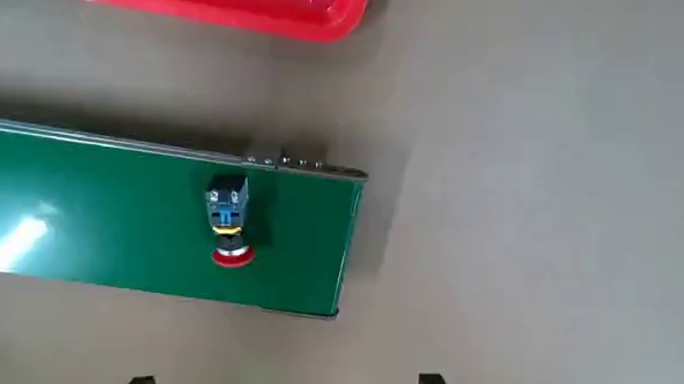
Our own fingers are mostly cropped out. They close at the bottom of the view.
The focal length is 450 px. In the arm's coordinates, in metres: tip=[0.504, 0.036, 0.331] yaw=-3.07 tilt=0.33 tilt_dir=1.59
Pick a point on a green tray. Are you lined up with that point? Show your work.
Green tray: pixel (46, 202)
Spot straight below the gripper: (313, 136)
Gap right in the image: about -0.248 m
Gap up in the image: about -0.042 m
Image right, in the arm's axes = (cos(yaw), sin(yaw)) = (cos(-3.07), sin(-3.07)) = (-0.997, -0.072)
Image up, in the arm's axes = (-sin(yaw), cos(yaw)) = (0.072, -0.997)
Move = gap right * image right + gap up * image up = -0.248 * (-0.997, -0.072) + (-0.042) * (0.072, -0.997) = (0.244, 0.060) m
Target = tip + move = (0.504, 0.036) + (0.244, 0.060) = (0.748, 0.096) m
Length of the move = sqrt(0.244^2 + 0.060^2) = 0.251 m
Lined up (within 0.02 m)? 0.251 >= 0.02, so no
